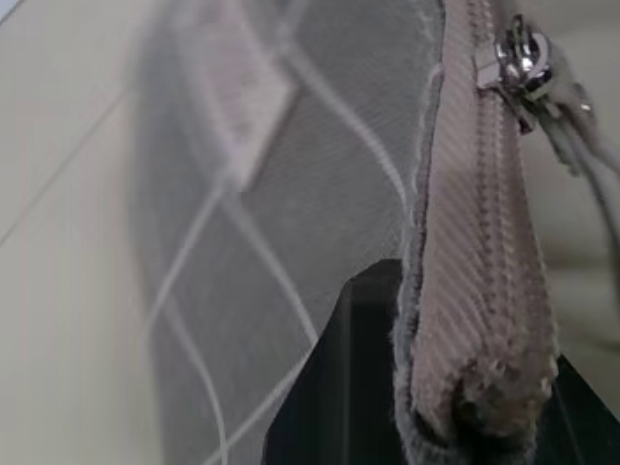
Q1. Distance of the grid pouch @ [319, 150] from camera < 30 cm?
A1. Yep

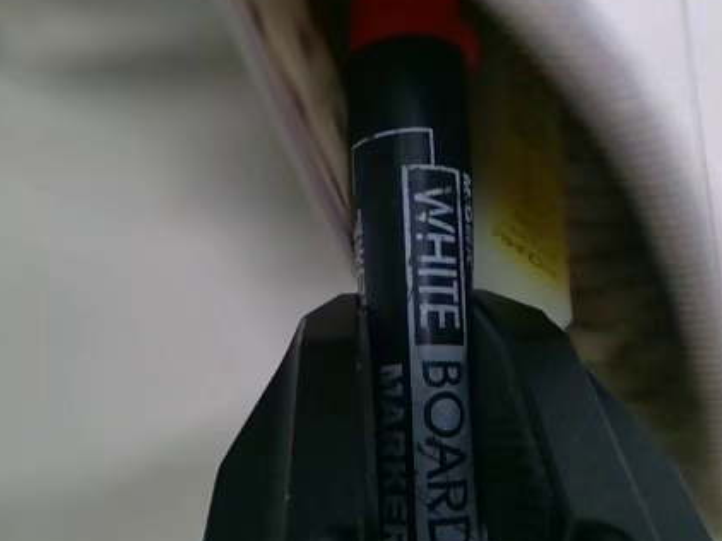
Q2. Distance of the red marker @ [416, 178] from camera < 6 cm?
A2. Nope

